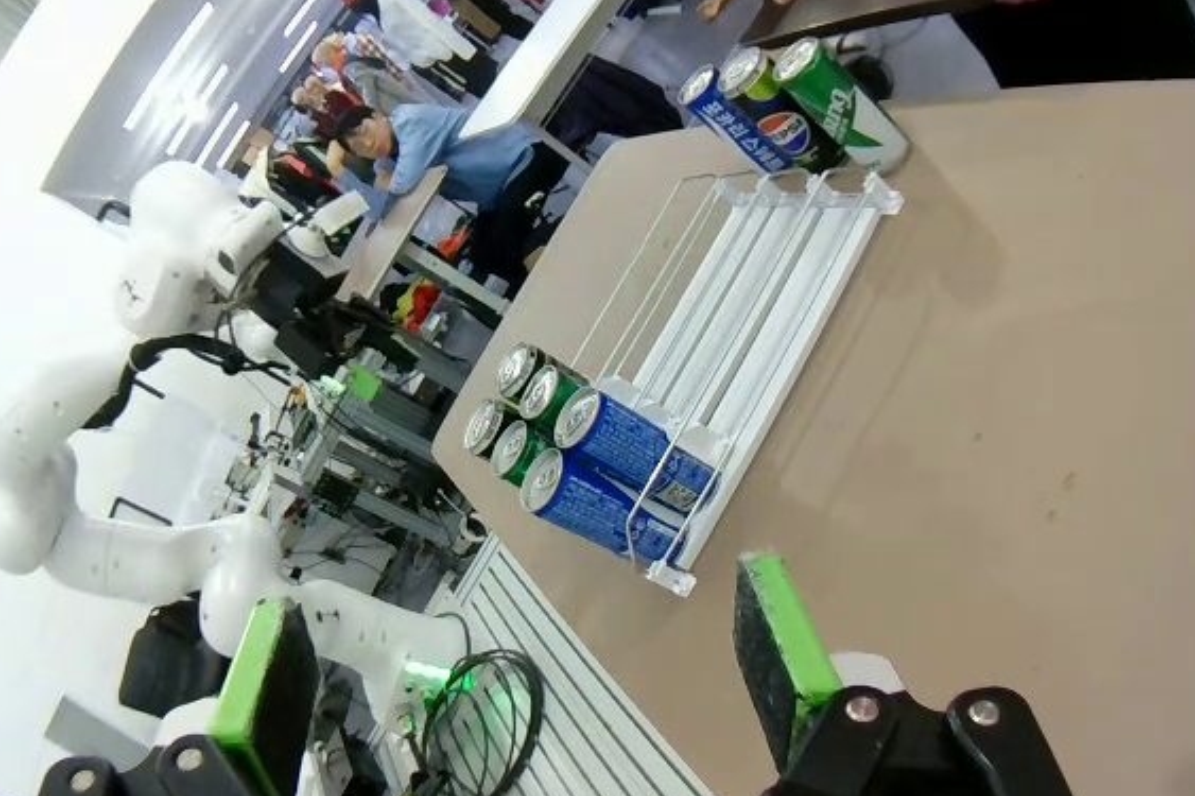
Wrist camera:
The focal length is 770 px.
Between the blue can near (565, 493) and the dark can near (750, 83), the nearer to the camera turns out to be the blue can.
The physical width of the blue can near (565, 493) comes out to 5.0 cm.
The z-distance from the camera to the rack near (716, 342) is 72.1 cm.
